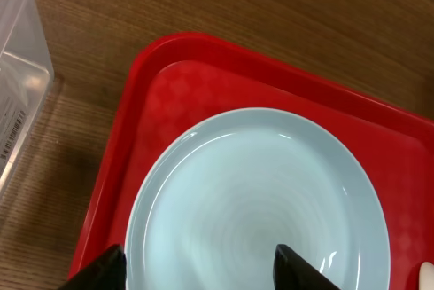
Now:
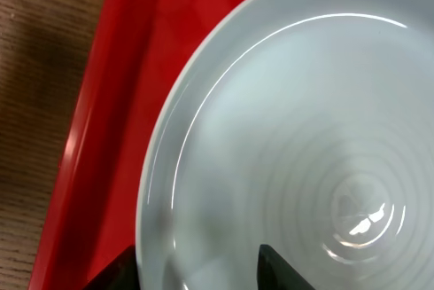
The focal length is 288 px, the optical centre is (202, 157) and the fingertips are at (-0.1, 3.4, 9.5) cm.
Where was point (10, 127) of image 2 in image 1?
[52, 202]
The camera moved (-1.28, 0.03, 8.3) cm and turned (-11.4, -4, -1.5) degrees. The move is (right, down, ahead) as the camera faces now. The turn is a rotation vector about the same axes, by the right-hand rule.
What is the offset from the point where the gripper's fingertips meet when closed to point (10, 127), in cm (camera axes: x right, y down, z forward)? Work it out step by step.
Match in image 1: (52, 202)
Lens distortion: small
With the camera's turn undone = (52, 202) rotated by (11.4, 4, 1.5) degrees = (78, 140)
Parallax in x = 78 - 10 = 68 px
Pixels from centre = 78 - 202 = -124 px
Depth = (focal length * move right - pixels from centre * move ahead) / parallax = (288 * (-1.28) - (-124) * 8.3) / 68 = (-368.64 - (-1029.2)) / 68 = 660.56 / 68 = 9.7 cm
Right of the camera = (x - centre x) * depth / focal length = (10 - 202) * 9.7 / 288 = -6.5 cm
Down from the camera = (y - centre y) * depth / focal length = (127 - 157) * 9.7 / 288 = -1.0 cm
From the fingertips = (right, down, depth) - fingertips = (-6.5, -1.0, 9.7) - (-0.1, 3.4, 9.5) = (-6.4, -4.4, 0.2) cm
Would closing now pinch that exact spot? no
